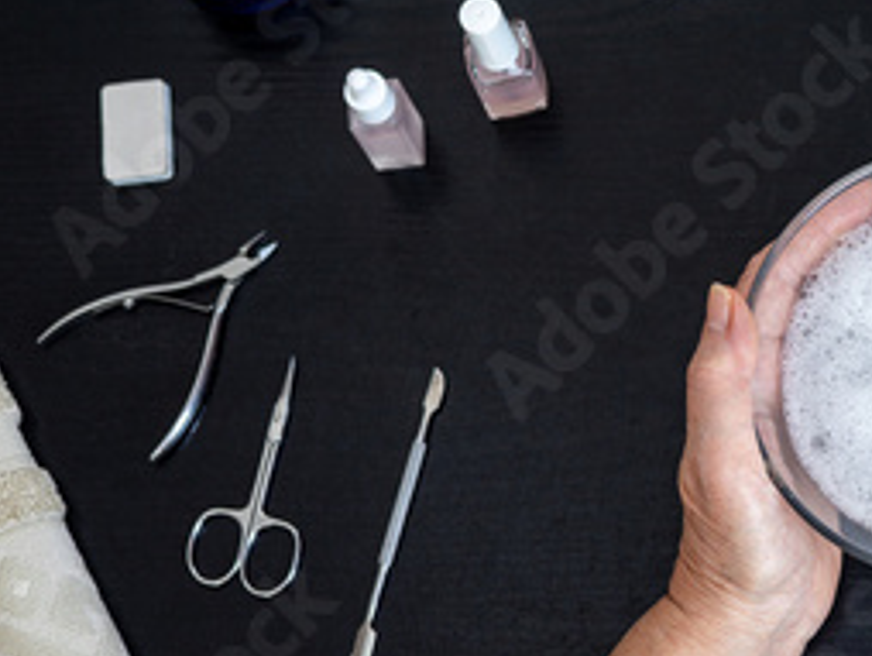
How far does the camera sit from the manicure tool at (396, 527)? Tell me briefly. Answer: Around 35 inches.
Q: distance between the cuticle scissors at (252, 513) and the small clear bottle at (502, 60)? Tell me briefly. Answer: approx 8 inches
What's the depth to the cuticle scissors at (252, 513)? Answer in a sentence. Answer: The camera is 35 inches from the cuticle scissors at (252, 513).
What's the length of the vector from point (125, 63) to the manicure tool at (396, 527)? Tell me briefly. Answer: 9 inches
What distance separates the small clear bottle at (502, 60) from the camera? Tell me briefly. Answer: Approximately 35 inches.
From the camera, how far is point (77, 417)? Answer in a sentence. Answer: It's 36 inches away.
